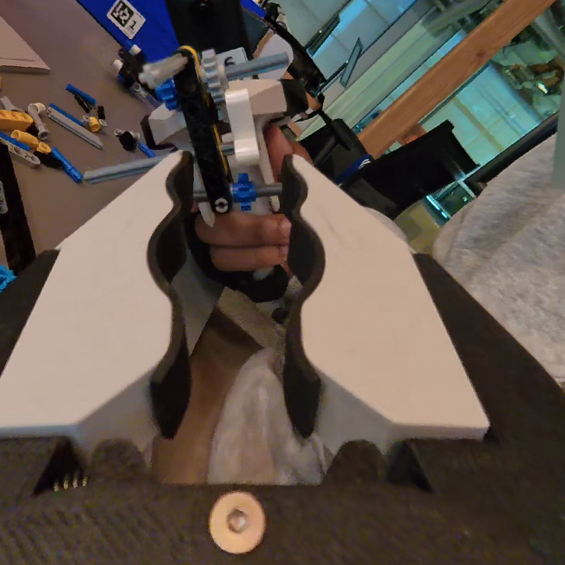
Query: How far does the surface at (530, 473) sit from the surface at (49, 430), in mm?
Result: Best guess: 62 millimeters.
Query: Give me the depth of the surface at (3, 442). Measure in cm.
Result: That's 6.3 centimeters.
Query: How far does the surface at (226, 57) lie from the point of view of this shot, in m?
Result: Looks like 0.279 meters.
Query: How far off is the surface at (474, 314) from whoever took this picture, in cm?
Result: Looks like 8.6 centimeters.
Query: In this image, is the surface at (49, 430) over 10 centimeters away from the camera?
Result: No
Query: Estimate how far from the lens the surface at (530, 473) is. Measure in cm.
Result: 6.6 centimeters.
